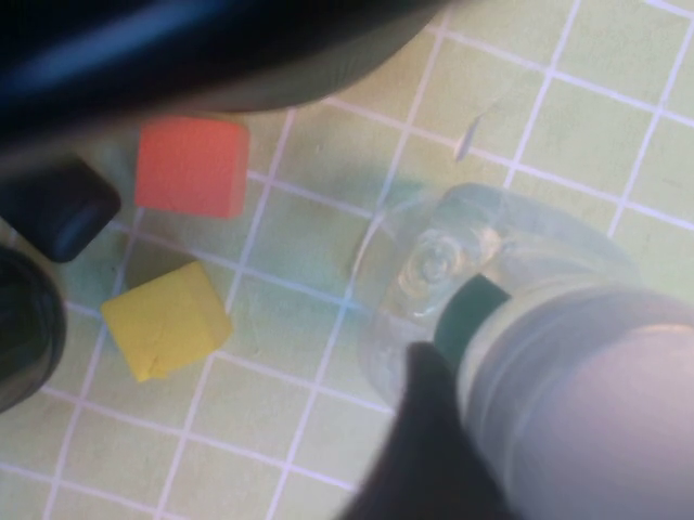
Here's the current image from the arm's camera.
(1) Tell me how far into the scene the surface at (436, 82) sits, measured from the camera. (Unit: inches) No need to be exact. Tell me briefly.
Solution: The z-distance from the camera to the surface at (436, 82) is 11 inches.
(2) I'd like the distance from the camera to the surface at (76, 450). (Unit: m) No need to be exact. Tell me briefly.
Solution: The depth of the surface at (76, 450) is 0.29 metres.
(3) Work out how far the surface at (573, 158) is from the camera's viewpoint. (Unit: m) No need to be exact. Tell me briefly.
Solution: Relative to the camera, the surface at (573, 158) sits at a depth of 0.28 metres.
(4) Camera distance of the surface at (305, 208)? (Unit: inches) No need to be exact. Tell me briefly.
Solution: The depth of the surface at (305, 208) is 11 inches.
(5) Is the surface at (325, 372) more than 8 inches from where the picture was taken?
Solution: Yep.
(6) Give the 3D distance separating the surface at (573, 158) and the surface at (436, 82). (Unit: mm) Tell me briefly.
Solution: Going straight from the surface at (573, 158) to the surface at (436, 82) covers 65 millimetres.
